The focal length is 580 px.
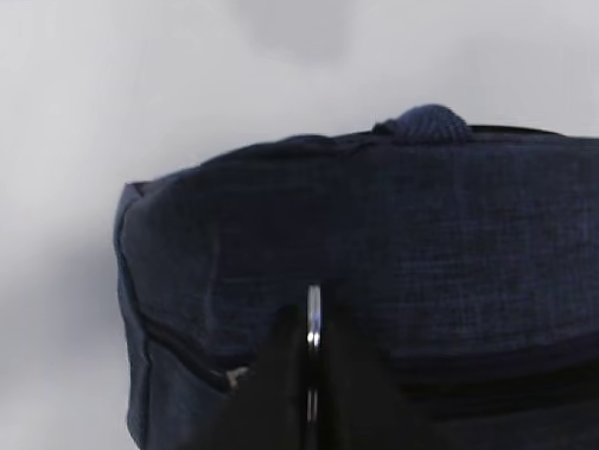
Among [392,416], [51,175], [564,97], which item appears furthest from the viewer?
[564,97]

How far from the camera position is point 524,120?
1.238ft

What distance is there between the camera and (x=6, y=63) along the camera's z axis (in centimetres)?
30.1

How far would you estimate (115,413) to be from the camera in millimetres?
308

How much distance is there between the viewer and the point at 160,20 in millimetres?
321

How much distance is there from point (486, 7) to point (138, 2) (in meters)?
0.216

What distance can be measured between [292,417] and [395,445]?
1.5cm

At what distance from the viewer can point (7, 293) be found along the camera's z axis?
0.298 m

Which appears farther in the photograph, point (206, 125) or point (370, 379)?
point (206, 125)

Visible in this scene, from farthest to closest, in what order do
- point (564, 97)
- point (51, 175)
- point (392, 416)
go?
point (564, 97) → point (51, 175) → point (392, 416)

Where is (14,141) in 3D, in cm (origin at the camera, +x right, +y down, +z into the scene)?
(-14.4, -4.2, 30.1)

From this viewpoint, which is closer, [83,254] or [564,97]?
[83,254]

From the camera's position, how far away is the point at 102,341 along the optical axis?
1.009 ft

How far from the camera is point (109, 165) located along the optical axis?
31.2cm

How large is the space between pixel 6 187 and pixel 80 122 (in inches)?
1.90

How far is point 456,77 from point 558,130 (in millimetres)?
81

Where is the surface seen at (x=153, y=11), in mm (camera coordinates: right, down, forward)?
(-79, -116, 320)

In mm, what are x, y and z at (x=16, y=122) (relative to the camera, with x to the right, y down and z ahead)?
(-143, -52, 301)

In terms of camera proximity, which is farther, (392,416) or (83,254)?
(83,254)

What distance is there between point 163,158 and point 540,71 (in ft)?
0.820

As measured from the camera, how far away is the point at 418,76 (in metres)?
0.359

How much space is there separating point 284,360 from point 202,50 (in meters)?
0.266

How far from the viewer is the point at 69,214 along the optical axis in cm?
30.6
